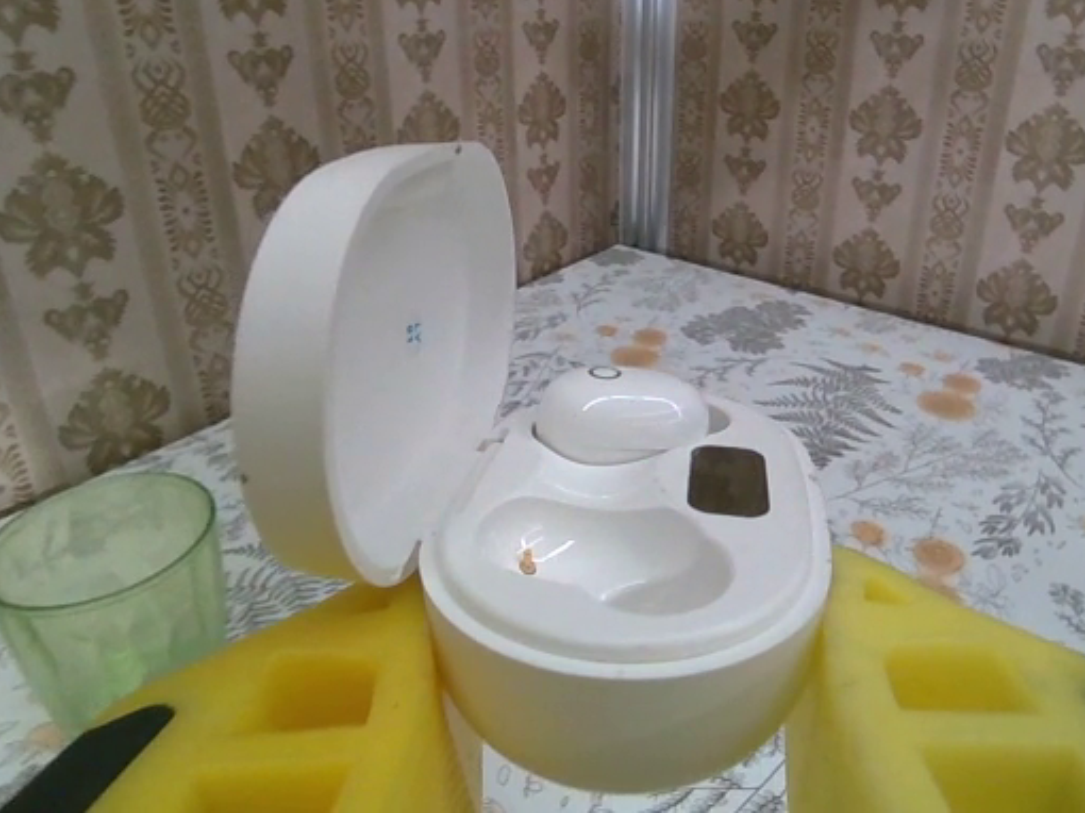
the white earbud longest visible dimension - 2.0 cm
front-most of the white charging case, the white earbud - the white charging case
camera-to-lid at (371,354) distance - 8.1 cm
